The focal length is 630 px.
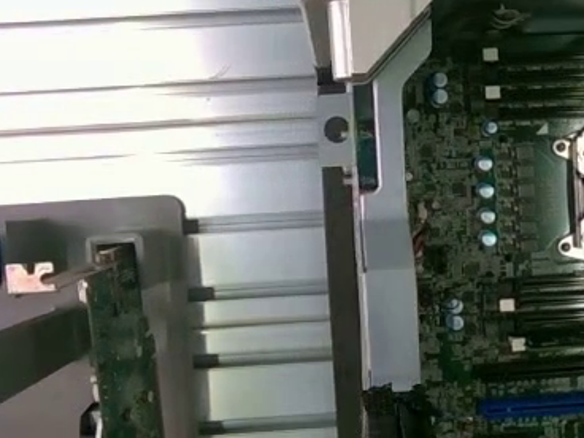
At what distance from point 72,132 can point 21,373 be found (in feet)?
0.466

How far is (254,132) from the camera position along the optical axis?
0.368 metres

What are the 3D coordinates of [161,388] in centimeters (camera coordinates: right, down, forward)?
(-7.4, 9.8, 37.1)

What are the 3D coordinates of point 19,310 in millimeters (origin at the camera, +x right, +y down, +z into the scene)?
(-154, 52, 375)

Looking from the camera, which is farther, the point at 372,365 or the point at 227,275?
the point at 227,275

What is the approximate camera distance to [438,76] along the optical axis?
1.085 feet

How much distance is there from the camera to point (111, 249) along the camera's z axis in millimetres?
322

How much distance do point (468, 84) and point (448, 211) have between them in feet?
0.232

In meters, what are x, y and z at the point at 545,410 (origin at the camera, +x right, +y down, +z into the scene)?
(0.142, 0.108, 0.335)

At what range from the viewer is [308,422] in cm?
37.1

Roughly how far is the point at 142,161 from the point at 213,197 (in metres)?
0.046

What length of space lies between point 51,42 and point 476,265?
0.275 meters

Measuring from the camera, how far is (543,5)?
0.922ft

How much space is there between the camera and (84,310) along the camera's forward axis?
377 mm

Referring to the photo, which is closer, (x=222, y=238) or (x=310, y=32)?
(x=310, y=32)

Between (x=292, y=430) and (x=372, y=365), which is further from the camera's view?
(x=292, y=430)

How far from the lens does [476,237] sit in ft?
1.106

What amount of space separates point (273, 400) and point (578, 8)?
272 mm

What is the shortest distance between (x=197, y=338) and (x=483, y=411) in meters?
0.169

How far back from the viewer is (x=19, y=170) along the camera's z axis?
0.381m

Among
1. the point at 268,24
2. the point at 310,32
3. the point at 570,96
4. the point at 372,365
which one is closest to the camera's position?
the point at 372,365

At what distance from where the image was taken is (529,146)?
0.331 metres

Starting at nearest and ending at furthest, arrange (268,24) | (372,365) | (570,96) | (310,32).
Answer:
(372,365), (310,32), (570,96), (268,24)
